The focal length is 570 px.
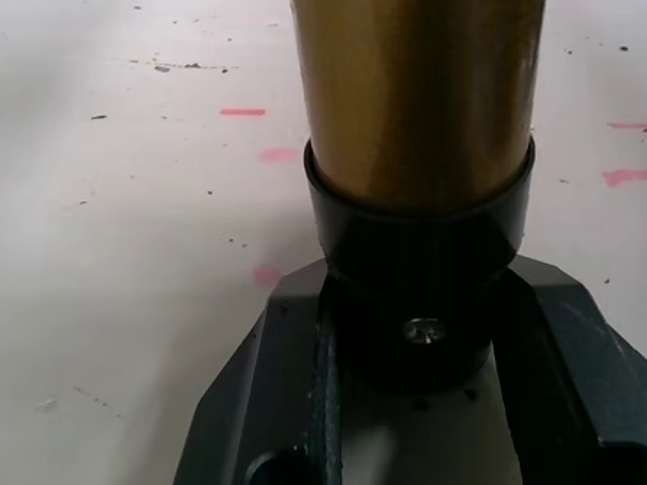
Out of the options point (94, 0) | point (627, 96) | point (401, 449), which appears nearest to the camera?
point (401, 449)

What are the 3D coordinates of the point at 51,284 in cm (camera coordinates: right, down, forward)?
(-5.2, 0.8, 11.2)

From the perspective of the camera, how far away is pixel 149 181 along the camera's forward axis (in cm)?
13.0

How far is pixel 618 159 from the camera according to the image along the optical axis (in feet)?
0.441

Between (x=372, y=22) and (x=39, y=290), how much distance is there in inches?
3.42

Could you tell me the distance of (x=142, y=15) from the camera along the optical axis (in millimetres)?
182

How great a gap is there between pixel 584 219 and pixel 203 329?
82 mm

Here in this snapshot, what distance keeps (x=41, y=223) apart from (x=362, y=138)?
88mm

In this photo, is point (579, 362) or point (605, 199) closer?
point (579, 362)

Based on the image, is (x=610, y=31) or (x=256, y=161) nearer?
(x=256, y=161)

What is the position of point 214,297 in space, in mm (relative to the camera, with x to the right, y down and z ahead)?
(-20, 10, 108)

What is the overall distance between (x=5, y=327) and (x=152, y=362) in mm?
29

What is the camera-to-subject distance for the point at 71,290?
11.1cm

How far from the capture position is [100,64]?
16.4 centimetres

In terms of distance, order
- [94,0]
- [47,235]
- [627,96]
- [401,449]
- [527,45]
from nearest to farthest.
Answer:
[527,45] < [401,449] < [47,235] < [627,96] < [94,0]

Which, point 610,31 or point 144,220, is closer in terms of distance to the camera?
point 144,220

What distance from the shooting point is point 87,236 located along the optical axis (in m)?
0.120

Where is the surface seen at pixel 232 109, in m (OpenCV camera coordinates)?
(-0.023, -0.034, 0.148)

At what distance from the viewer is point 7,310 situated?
0.355 ft

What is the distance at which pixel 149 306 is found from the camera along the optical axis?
0.107 meters

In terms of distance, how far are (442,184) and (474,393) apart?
0.152 ft

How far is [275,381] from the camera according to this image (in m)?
0.065
